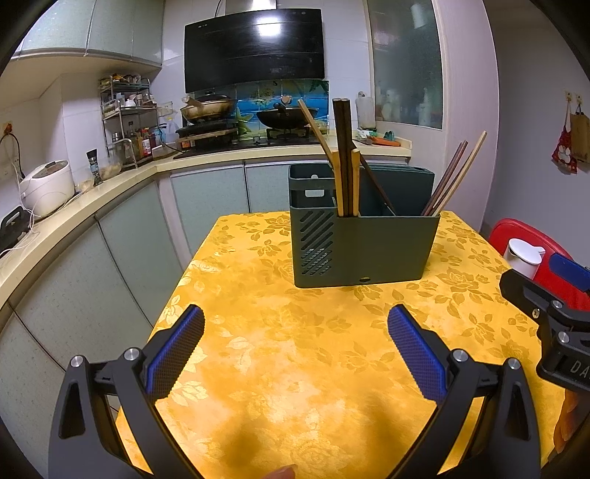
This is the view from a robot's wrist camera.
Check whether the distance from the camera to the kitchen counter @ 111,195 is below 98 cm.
yes

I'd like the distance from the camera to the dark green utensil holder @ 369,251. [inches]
11.7 in

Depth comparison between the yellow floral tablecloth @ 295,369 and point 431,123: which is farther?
point 431,123

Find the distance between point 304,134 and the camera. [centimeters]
112.1 cm

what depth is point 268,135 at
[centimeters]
112.9 cm

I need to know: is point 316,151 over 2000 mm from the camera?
no

